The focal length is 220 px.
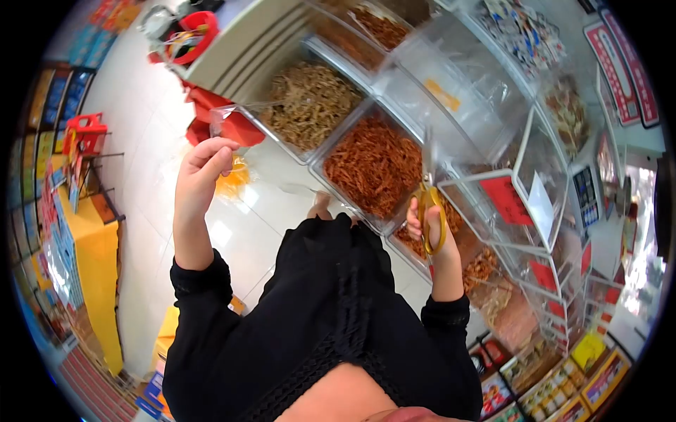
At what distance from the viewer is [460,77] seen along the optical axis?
517 millimetres

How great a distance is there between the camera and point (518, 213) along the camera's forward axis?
387mm

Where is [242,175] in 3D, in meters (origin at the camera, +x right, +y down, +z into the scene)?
(-0.609, -0.201, 1.258)

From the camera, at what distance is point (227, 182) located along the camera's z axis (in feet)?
3.796

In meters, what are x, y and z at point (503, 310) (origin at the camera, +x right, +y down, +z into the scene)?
(0.923, 0.587, 0.863)

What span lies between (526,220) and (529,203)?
89mm

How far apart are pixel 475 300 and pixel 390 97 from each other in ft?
3.262

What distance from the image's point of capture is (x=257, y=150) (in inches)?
45.48

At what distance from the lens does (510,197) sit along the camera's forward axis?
379 mm

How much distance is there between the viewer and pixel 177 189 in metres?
0.204

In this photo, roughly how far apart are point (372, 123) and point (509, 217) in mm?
484

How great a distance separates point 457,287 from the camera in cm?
33.5

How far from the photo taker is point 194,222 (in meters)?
0.233

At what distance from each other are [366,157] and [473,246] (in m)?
0.571

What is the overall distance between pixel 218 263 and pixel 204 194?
6.34 inches

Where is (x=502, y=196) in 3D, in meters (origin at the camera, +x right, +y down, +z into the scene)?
(0.375, -0.026, 0.400)

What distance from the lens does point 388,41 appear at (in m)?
0.508
